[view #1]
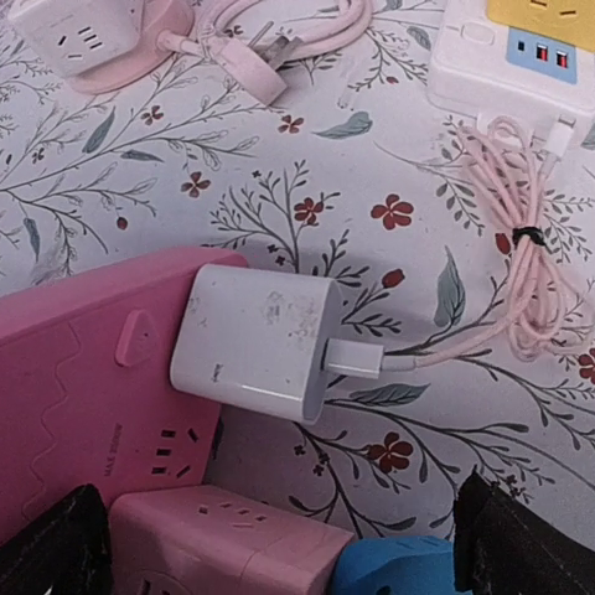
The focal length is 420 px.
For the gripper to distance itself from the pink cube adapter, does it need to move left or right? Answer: right
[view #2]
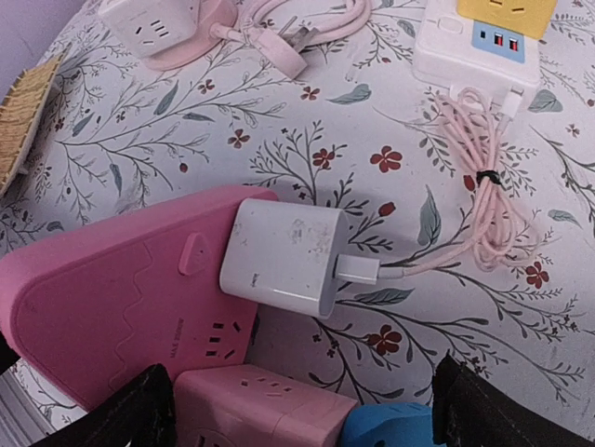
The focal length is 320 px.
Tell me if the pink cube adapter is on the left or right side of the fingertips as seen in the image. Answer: left
